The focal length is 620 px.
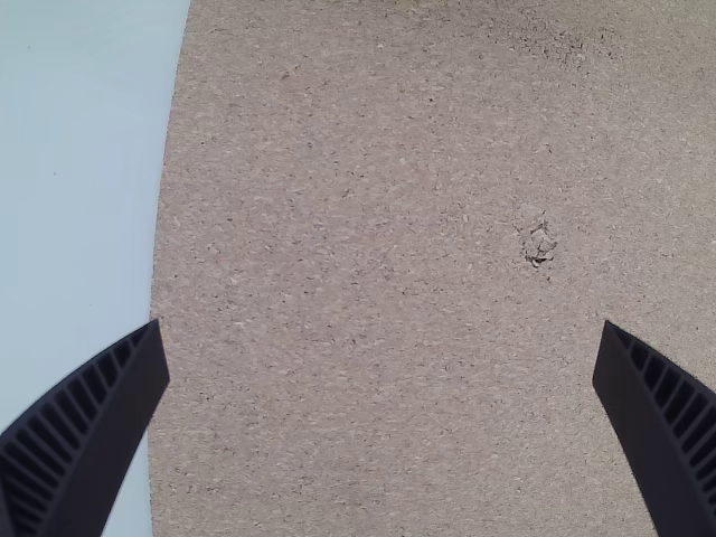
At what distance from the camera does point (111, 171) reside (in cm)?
18.0

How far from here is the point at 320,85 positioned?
18.5cm

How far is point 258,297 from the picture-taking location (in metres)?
0.184

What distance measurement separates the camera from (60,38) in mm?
176

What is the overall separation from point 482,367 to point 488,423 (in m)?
0.019

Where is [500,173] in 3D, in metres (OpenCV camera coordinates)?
(0.036, -0.033, 0.191)

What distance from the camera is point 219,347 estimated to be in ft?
0.599

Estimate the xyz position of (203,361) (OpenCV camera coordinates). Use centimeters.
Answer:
(-5.6, 2.5, 18.2)

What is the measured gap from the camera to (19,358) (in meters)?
0.177

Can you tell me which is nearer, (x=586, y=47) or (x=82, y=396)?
(x=82, y=396)

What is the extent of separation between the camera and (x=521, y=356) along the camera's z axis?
0.193m

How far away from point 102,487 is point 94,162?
125mm

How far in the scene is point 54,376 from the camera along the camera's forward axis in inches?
7.04

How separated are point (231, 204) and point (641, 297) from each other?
0.140 meters

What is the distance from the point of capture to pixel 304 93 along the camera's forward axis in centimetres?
18.5

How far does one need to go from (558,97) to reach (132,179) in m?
0.143

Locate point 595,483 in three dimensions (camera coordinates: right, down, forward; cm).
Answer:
(7.5, 7.3, 19.7)

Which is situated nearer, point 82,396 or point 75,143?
point 82,396

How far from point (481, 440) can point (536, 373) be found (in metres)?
0.028

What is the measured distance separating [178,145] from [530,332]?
127 mm
